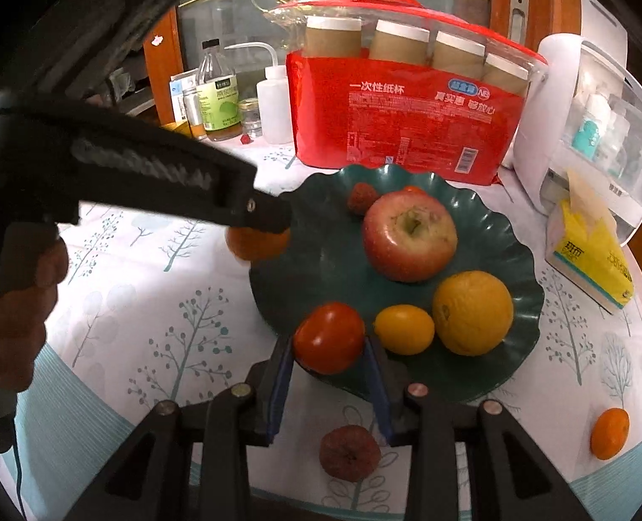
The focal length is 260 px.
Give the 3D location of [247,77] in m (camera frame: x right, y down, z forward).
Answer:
(-0.131, -0.324, 0.355)

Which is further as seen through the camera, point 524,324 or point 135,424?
point 524,324

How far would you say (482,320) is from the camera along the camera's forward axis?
0.12 metres

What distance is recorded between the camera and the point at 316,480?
104 millimetres

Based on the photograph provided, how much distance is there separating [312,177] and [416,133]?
0.13 meters

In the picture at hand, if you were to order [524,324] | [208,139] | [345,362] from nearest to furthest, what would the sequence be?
1. [345,362]
2. [524,324]
3. [208,139]

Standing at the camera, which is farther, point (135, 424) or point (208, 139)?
point (208, 139)

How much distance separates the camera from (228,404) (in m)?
0.06

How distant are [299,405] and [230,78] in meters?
0.46

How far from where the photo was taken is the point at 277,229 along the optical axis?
12.6cm

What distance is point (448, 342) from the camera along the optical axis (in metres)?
0.14

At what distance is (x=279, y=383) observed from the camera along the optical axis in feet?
0.26

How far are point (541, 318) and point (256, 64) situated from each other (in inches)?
20.51

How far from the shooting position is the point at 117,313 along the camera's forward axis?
0.574 ft

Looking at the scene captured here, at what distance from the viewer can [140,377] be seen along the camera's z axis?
0.14 m

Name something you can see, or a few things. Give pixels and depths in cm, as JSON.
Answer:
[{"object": "wrinkled dark red fruit", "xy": [349, 451], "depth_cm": 9.6}, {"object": "tomato", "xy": [329, 337], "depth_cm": 10.5}]

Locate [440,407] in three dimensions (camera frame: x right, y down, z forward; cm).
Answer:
(3.5, 4.3, 6.1)

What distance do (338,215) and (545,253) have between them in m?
0.24
